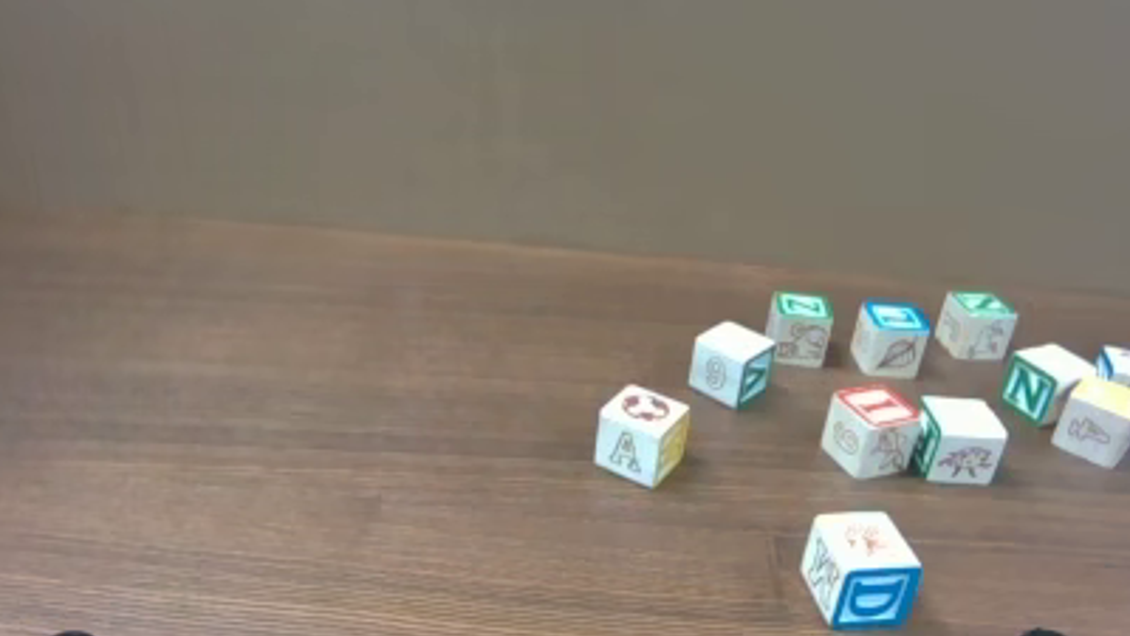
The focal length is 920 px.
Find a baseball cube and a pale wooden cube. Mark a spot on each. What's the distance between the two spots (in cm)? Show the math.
Baseball cube: at (874, 419), depth ≈ 41.1 cm
Pale wooden cube: at (639, 442), depth ≈ 39.5 cm
Difference across the image ≈ 10.7 cm
Depth difference = 41.1 - 39.5 = 1.6 cm
Straight-line distance = sqrt(difference across the image^2 + depth difference^2) = sqrt(10.7^2 + 1.6^2) = 10.8 cm
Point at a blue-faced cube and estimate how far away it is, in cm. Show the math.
Location: (891, 334)
Opposite edges: (851, 340), (925, 340)
Size in pixels = 925 - 851 = 74 px
Physical size ≈ 3.8 cm
Distance = focal length * physical size / size in pixels = 920 * 3.8 / 74 = 47.2 cm
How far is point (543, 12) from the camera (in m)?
0.557
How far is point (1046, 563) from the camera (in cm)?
37.6
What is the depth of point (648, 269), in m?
0.602
